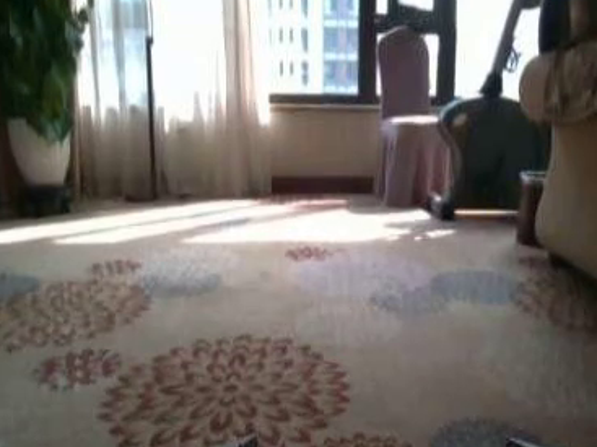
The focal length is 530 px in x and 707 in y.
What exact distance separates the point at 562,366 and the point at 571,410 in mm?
215

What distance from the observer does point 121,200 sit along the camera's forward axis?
369.1 cm

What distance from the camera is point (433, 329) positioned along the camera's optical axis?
1557 mm

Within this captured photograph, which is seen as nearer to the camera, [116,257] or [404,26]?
[116,257]

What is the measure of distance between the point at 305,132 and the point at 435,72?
1058 millimetres

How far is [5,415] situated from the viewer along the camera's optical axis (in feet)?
3.916

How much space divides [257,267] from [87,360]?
0.854m

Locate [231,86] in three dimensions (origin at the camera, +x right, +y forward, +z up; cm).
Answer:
(-43.9, 373.4, 69.1)

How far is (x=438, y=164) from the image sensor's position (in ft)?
11.095

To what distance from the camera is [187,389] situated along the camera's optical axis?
1.272m

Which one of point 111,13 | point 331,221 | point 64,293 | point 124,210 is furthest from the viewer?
point 111,13

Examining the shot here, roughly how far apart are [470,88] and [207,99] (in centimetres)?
193.2

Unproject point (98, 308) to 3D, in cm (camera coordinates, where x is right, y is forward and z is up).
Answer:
(-65.0, 180.2, -21.2)

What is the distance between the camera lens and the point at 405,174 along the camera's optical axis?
3.382 m

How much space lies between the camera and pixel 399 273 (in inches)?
81.20

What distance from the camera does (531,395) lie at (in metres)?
1.178

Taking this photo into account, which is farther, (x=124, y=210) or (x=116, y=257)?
(x=124, y=210)

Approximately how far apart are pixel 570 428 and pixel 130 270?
1691mm

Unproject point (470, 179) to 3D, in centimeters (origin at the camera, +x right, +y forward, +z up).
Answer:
(103.3, 308.6, 19.8)

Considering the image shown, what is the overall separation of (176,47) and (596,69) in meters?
2.809

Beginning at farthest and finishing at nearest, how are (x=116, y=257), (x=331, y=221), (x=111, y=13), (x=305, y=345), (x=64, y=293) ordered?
(x=111, y=13)
(x=331, y=221)
(x=116, y=257)
(x=64, y=293)
(x=305, y=345)

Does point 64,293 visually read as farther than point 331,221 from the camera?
No

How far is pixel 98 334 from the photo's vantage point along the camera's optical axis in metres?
1.592
